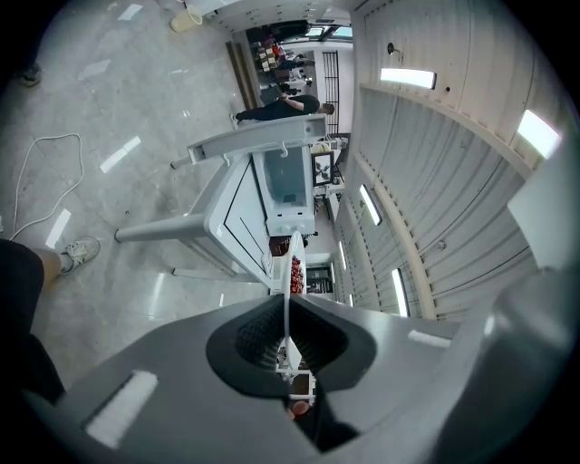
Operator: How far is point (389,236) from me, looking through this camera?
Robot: 257.7 centimeters
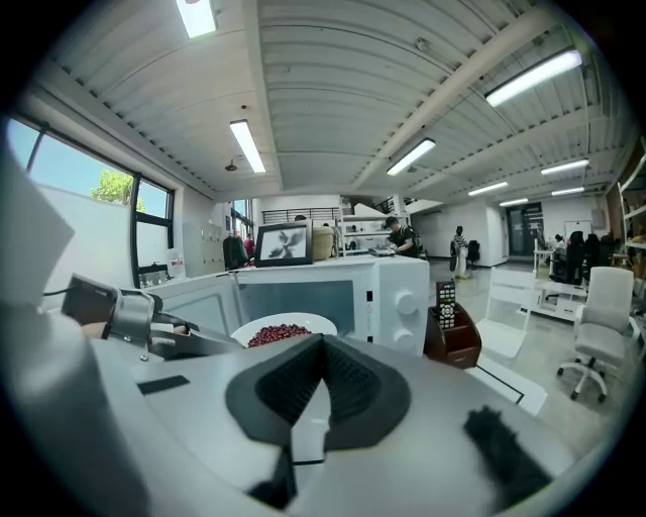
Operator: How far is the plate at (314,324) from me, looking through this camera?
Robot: 24.2 centimeters
